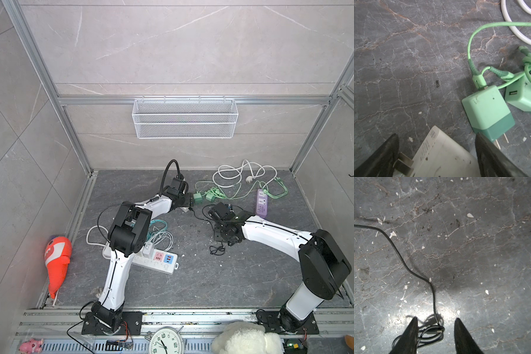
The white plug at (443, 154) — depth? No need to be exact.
8 cm

